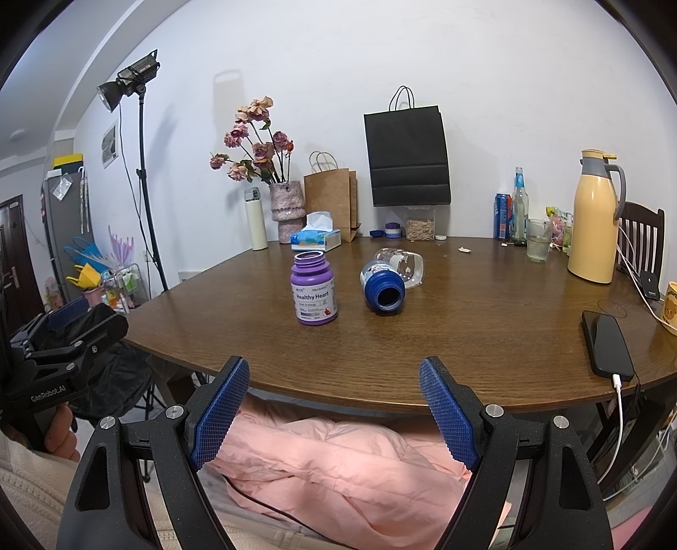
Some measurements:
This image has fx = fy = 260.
Estimate the camera's range to the spot at pixel <493, 413>.
(A) 14.1 cm
(B) 29.5 cm
(C) 6.7 cm
(D) 61.7 cm
Answer:
C
The spot at pixel <488, 295> is how far from the camera?
(A) 20.8 cm
(B) 40.6 cm
(C) 79.4 cm
Answer:
B
What's the straight distance from the spot at pixel <493, 413> over to the spot at pixel <295, 94>?
(A) 27.1 cm
(B) 116.2 cm
(C) 13.1 cm
(D) 56.1 cm
Answer:
B
Depth of the spot at pixel <299, 128> from the viewer?
(A) 90.2 cm
(B) 54.2 cm
Answer:
A
Compute the depth difference, the spot at pixel <321, 315> minus the spot at pixel <190, 418>.
(A) 21.2 cm
(B) 31.1 cm
(C) 14.5 cm
Answer:
B
Please report the distance between the lens and the spot at pixel <295, 94>.
(A) 167.3 cm
(B) 84.4 cm
Answer:
B
